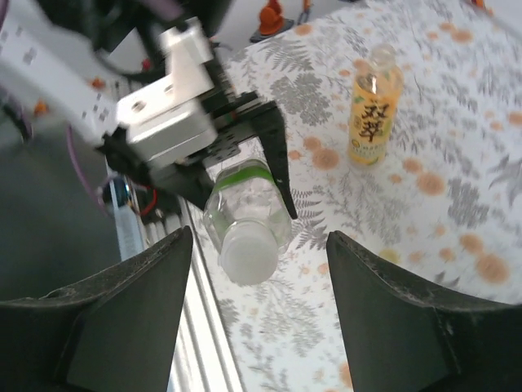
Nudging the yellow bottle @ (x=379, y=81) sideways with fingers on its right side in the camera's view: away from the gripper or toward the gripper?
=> toward the gripper
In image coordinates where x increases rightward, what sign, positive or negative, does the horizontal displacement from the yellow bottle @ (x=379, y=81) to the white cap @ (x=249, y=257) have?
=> negative
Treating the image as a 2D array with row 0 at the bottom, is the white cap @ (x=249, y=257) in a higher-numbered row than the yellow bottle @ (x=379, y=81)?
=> no
